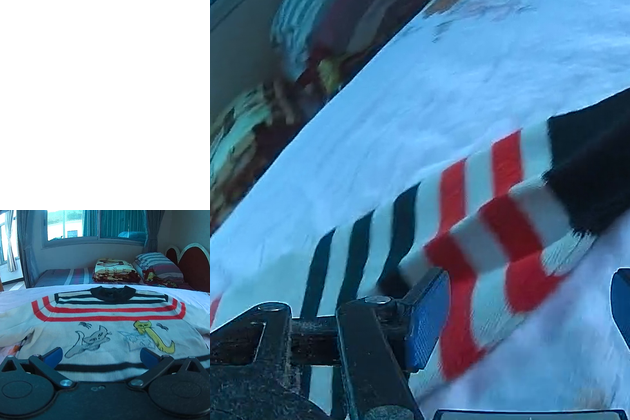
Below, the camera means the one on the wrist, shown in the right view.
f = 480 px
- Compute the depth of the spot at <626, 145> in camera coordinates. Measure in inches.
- about 6.9 inches
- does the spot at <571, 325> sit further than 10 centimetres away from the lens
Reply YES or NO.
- YES
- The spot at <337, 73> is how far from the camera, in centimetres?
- about 118.6 centimetres
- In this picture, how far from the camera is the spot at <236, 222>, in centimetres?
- about 44.9 centimetres
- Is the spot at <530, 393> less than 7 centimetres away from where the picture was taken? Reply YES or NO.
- NO
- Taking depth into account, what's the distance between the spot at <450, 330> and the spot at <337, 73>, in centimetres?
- about 108.8 centimetres
